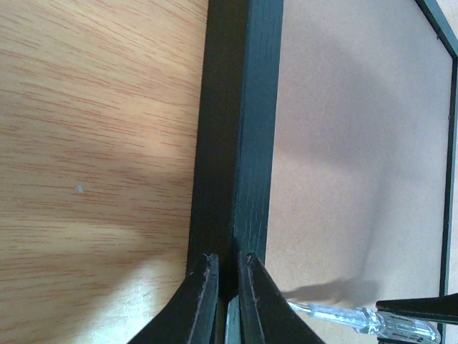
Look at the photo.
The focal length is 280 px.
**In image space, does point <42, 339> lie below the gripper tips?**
Yes.

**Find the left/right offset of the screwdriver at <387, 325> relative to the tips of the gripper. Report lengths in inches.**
Should be 3.2 inches right.

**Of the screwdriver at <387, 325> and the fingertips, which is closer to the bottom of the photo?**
The screwdriver at <387, 325> is closer to the bottom edge than the fingertips.

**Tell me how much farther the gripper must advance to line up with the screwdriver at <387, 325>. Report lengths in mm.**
Roughly 24 millimeters ahead of the tips.

